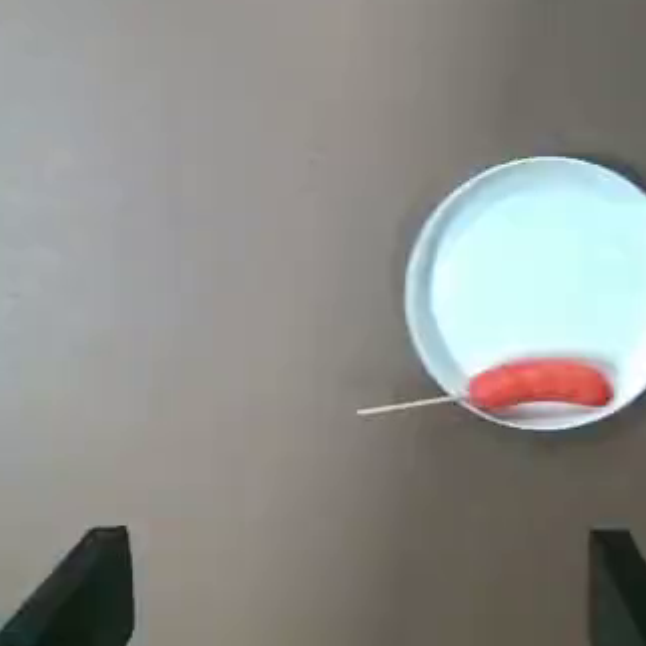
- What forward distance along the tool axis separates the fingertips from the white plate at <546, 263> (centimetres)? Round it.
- Around 37 centimetres
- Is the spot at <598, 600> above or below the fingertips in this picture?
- Below
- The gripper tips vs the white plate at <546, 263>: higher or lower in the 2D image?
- Lower
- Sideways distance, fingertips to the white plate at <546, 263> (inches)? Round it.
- 4 inches to the right
